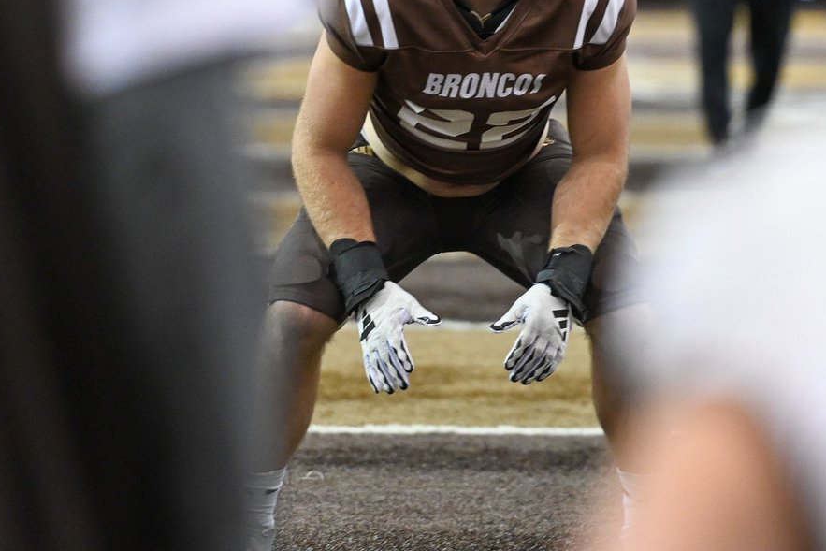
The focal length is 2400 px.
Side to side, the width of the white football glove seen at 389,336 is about 0.14 meters.
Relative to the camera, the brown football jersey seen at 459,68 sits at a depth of 4.46 meters.
